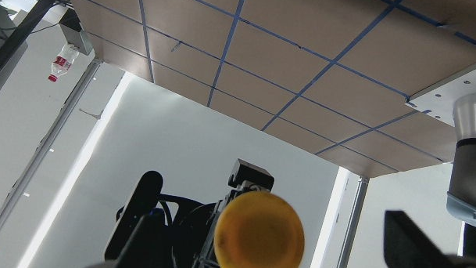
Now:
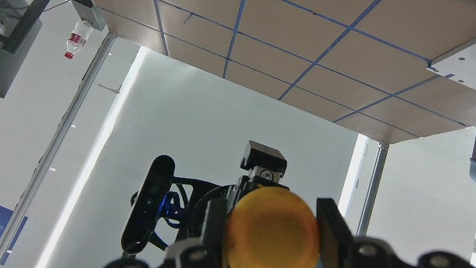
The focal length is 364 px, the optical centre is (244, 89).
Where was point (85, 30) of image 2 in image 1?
[71, 53]
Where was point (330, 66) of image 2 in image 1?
[313, 98]
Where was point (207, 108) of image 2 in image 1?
[189, 137]
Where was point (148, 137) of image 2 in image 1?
[128, 165]
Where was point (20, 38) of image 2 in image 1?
[5, 59]
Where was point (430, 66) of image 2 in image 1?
[408, 101]
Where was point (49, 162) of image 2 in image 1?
[24, 187]
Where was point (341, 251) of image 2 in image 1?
on the gripper
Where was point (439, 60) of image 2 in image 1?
[417, 96]
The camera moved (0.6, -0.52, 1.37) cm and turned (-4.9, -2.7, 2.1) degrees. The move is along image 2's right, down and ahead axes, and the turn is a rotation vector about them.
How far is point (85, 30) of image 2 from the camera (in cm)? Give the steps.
Match in image 1: (71, 53)
Lens distortion: small
Without the rotation = (71, 53) rotated by (4.9, 2.7, -2.1) degrees = (88, 28)
Shift in x = 88 - 85 = 3 px, too small to triangulate
Depth by eye ≈ 142.9 cm
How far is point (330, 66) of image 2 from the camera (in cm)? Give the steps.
Match in image 1: (313, 98)
Lens distortion: small
Without the rotation = (313, 98) rotated by (4.9, 2.7, -2.1) degrees = (331, 64)
Shift in y = 64 - 66 = -2 px, too small to triangulate
Depth by eye ≈ 99.7 cm
